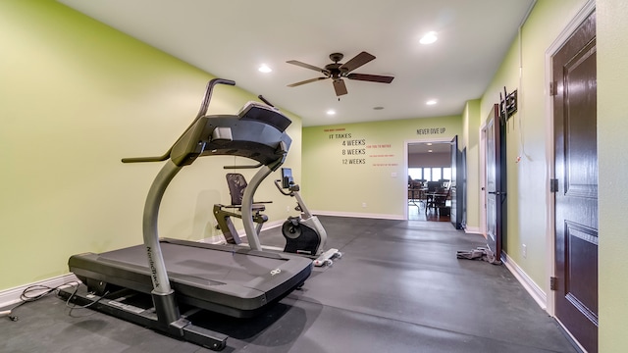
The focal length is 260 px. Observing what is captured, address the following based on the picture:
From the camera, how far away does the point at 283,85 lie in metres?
4.48

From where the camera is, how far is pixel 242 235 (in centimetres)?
465

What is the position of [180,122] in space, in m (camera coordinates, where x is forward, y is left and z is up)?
(3.52, 1.83, 0.75)

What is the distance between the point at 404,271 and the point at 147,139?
343 cm

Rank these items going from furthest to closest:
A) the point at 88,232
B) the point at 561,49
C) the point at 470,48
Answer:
the point at 470,48 → the point at 88,232 → the point at 561,49

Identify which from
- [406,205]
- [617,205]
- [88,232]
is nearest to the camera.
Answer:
[617,205]

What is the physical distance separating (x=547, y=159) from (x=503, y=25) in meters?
1.60

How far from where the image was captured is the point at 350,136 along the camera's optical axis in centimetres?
732

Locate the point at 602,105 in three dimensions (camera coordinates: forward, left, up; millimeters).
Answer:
(1094, -1229, 303)

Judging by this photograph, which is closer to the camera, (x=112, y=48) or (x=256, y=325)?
(x=256, y=325)

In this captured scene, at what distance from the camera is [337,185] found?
293 inches

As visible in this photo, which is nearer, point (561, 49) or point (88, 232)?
point (561, 49)

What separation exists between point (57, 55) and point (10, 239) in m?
1.67

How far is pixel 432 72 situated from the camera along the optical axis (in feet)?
12.6

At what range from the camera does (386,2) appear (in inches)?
93.2

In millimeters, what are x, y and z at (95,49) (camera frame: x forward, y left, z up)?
(2668, 2265, 1318)

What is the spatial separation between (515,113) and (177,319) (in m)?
3.72

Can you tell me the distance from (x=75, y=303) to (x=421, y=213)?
832cm

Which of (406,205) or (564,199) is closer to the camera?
(564,199)

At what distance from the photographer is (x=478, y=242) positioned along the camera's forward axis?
4.27m

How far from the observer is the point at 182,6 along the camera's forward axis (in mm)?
2439

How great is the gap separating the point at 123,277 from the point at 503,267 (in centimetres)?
390

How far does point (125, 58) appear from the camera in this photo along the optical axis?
2914mm
